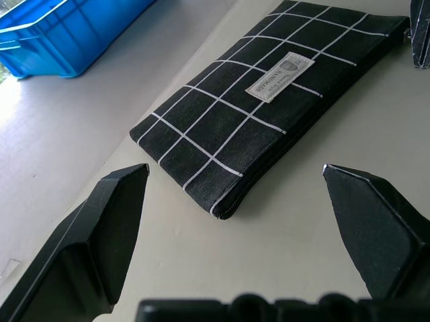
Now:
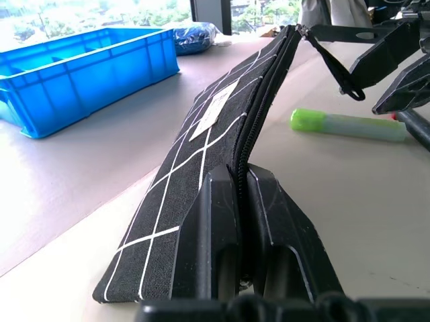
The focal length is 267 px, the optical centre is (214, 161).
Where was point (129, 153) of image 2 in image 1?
[162, 60]
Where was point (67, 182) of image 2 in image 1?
[123, 94]
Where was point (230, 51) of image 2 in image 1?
out of view
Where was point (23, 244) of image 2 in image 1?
[117, 136]
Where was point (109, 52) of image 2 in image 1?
out of view
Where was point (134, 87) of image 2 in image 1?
[136, 10]
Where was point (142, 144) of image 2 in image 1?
[170, 50]
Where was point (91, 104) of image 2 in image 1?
[106, 35]
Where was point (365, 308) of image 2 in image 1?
on the gripper
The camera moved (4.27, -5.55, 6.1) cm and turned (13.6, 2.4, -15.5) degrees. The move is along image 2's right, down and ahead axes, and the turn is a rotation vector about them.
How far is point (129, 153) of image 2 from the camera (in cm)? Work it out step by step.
In image 1: (162, 60)
Lens distortion: small
Corrected for the turn = (162, 60) rotated by (-13.6, -2.4, 15.5) degrees = (173, 116)
Parallax in x = 173 - 129 = 44 px
Pixels from centre = 173 - 214 = -41 px
Depth = (focal length · move right - pixels from centre · move ahead) / parallax = (267 · 4.27 - (-41) · 6.1) / 44 = (1140.09 - (-250.1)) / 44 = 1390.19 / 44 = 31.6 cm
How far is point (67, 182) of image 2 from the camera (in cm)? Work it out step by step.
In image 1: (123, 94)
Lens distortion: small
Corrected for the turn = (123, 94) rotated by (-13.6, -2.4, 15.5) degrees = (127, 135)
Parallax in x = 127 - 67 = 60 px
Pixels from centre = 127 - 214 = -87 px
Depth = (focal length · move right - pixels from centre · move ahead) / parallax = (267 · 4.27 - (-87) · 6.1) / 60 = (1140.09 - (-530.7)) / 60 = 1670.79 / 60 = 27.8 cm
